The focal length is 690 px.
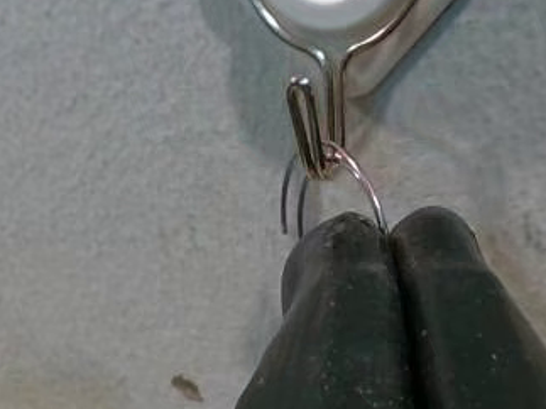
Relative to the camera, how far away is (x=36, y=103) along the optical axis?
0.165m

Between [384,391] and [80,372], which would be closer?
[384,391]

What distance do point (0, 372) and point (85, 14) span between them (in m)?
0.107

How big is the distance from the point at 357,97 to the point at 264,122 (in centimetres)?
2.1

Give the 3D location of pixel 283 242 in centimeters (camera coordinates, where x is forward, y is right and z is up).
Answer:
(14.4, 0.2, -0.8)

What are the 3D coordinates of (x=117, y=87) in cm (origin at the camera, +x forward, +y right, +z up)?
(15.2, -3.3, 2.6)

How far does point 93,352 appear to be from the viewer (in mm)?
183

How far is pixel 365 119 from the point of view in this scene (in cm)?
12.4

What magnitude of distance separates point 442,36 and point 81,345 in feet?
0.408

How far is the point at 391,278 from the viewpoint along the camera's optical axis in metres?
0.081

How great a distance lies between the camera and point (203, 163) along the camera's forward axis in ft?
0.484

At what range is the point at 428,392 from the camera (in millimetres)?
62

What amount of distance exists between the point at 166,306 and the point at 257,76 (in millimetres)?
64

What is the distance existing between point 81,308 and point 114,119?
0.053m

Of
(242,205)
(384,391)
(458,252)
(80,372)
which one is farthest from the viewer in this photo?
(80,372)

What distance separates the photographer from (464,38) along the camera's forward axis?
0.362ft

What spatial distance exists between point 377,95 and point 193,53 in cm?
4.0

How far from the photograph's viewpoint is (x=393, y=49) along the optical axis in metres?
0.113

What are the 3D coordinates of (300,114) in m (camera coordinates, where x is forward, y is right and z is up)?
(0.122, 0.005, 0.016)

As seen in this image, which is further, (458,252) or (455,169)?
(455,169)

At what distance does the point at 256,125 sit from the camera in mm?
137

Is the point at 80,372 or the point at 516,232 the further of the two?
the point at 80,372

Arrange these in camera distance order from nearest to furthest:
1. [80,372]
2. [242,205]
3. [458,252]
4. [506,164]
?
[458,252], [506,164], [242,205], [80,372]
